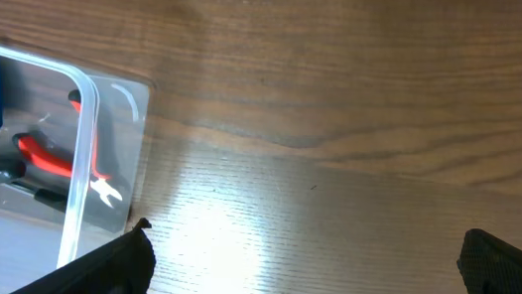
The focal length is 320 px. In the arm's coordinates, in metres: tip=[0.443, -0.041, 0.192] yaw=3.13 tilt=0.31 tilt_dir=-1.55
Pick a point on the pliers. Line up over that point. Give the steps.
Pliers: at (39, 157)
Where the gripper would land: (307, 150)
Gap right in the image ≈ -0.248 m
Gap up in the image ≈ -0.008 m
Image right, in the arm's axes = (cos(yaw), sin(yaw)) = (cos(3.13), sin(3.13)) = (-1.000, 0.012)
Image up, in the arm's axes = (-sin(yaw), cos(yaw)) = (-0.012, -1.000)
Move = gap right * image right + gap up * image up = -0.248 * (-1.000, 0.012) + (-0.008) * (-0.012, -1.000) = (0.248, 0.005) m
New position = tip + move = (0.443, -0.041) + (0.248, 0.005) = (0.691, -0.036) m
Length of the move = sqrt(0.248^2 + 0.005^2) = 0.248 m
Lined up already (within 0.02 m)? 0.248 >= 0.02, so no
